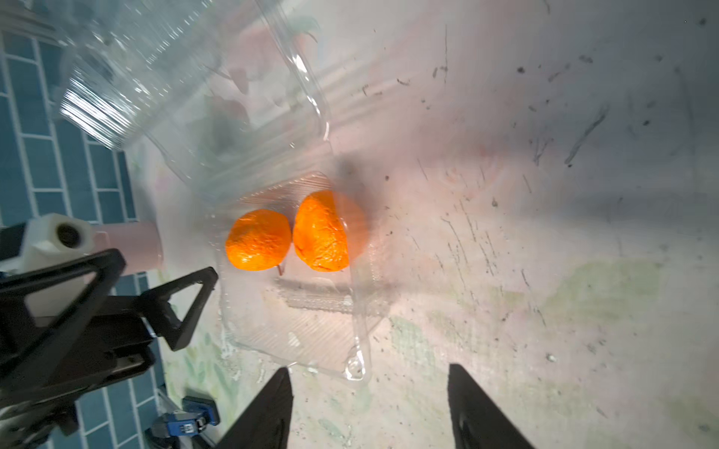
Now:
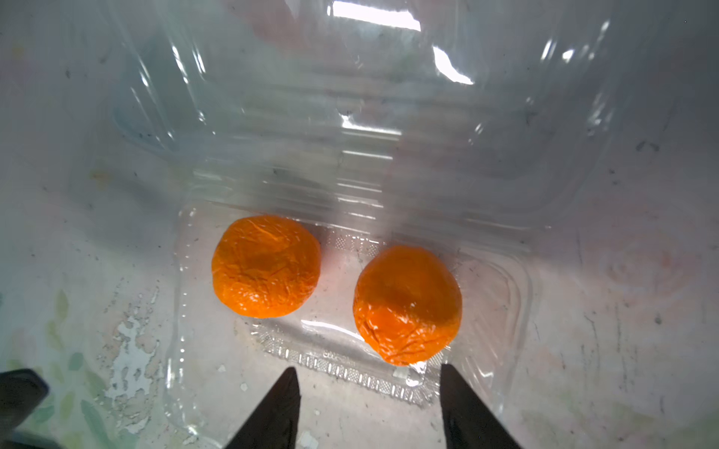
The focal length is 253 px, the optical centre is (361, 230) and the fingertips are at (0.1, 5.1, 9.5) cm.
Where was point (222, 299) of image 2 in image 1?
[232, 262]
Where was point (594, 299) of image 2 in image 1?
[444, 203]
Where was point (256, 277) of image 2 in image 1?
[238, 239]
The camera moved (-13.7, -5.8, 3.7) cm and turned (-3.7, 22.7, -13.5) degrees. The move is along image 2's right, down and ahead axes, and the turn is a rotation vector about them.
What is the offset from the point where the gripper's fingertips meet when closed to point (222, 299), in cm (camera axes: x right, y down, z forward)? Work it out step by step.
Same point in image 1: (232, 262)
Lens distortion: small
Without the rotation = (232, 262) rotated by (3.7, -22.7, 13.5) degrees = (60, 197)
Parallax in x = 60 − 222 = -162 px
Pixels from centre = 60 − 361 = -301 px
Depth = (focal length × move right − pixels from centre × move ahead) / parallax = (253 × (-13.7) − (-301) × 3.7) / (-162) = (-3466.1 − (-1113.7)) / (-162) = -2352.4 / (-162) = 14.5 cm
Right of the camera ≈ -7.9 cm
Down from the camera ≈ 3.7 cm
From the fingertips = (right, down, depth) − fingertips = (-7.9, 3.7, 14.5) − (0.1, 5.1, 9.5) = (-8.0, -1.4, 5.0) cm
Between the fingers? no
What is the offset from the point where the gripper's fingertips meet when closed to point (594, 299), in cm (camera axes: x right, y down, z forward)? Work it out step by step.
Same point in image 1: (444, 203)
Lens distortion: small
Without the rotation = (444, 203) rotated by (3.7, -22.7, 13.5) degrees = (348, 196)
Parallax in x = 348 − 594 = -246 px
Pixels from centre = 348 − 361 = -13 px
Depth = (focal length × move right − pixels from centre × move ahead) / parallax = (253 × (-13.7) − (-13) × 3.7) / (-246) = (-3466.1 − (-48.1)) / (-246) = -3418 / (-246) = 13.9 cm
Right of the camera ≈ 12.8 cm
Down from the camera ≈ 3.5 cm
From the fingertips = (right, down, depth) − fingertips = (12.8, 3.5, 13.9) − (0.1, 5.1, 9.5) = (12.7, -1.6, 4.4) cm
Between the fingers? no
